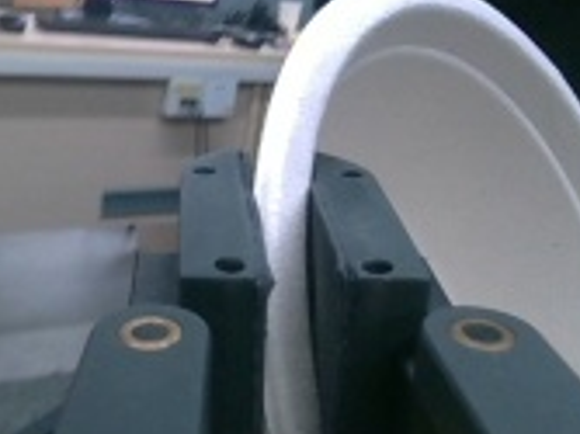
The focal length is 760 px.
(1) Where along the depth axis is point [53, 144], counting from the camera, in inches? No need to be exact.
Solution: 60 inches
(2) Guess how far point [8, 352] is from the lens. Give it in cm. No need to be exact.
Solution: 169 centimetres
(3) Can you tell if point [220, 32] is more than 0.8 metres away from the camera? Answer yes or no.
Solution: yes
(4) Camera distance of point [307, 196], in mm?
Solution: 100 millimetres
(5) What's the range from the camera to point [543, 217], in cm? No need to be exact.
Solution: 20 centimetres
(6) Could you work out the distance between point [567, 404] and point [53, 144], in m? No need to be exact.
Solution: 1.57 metres
